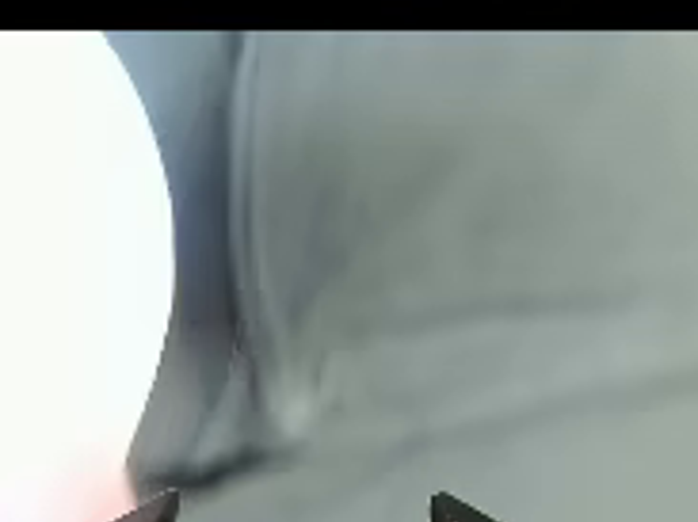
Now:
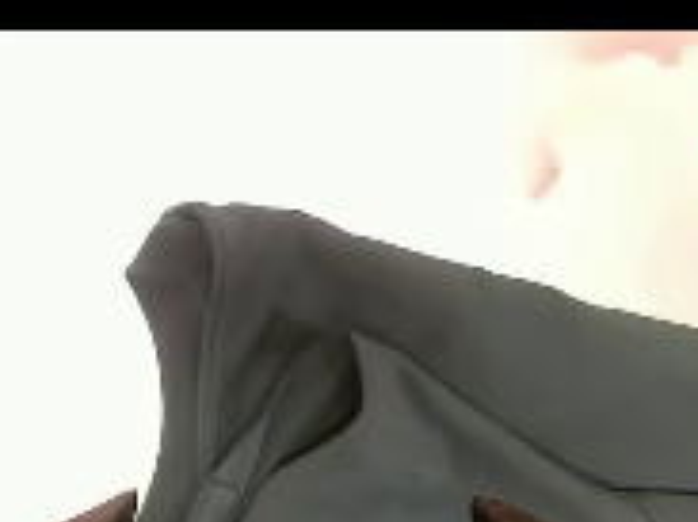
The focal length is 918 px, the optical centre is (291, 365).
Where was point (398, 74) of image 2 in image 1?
out of view
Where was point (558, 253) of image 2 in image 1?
out of view
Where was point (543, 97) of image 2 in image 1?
out of view
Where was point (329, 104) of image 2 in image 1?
out of view
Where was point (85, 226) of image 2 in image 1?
out of view
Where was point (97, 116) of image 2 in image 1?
out of view
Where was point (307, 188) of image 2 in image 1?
out of view
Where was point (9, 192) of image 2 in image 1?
out of view
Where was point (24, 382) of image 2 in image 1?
[71, 181]
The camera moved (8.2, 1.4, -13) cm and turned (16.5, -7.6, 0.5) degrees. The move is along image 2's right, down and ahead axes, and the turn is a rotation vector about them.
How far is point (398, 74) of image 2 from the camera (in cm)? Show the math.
In image 1: out of view, so can't triangulate
Estimated depth ≈ 38.3 cm
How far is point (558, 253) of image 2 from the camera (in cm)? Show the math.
In image 1: out of view, so can't triangulate
Estimated depth ≈ 41.0 cm
